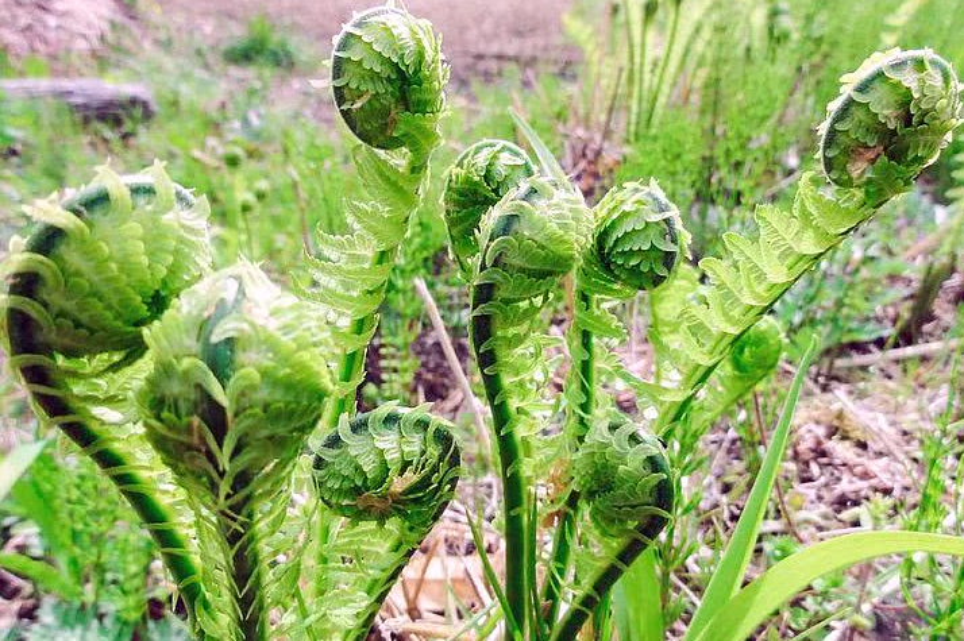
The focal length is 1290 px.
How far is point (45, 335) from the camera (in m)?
0.283
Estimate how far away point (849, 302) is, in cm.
73.5
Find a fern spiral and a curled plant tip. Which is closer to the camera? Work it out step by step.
Fern spiral: pixel (889, 122), depth ≈ 31.9 cm
Curled plant tip: pixel (235, 382), depth ≈ 26.6 cm
Compare the depths: 26.6 < 31.9
Answer: curled plant tip
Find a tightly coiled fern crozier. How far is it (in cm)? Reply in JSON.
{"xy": [511, 335], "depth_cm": 33.6}
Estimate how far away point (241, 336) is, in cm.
26.8
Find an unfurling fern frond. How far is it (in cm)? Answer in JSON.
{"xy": [820, 216], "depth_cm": 34.2}
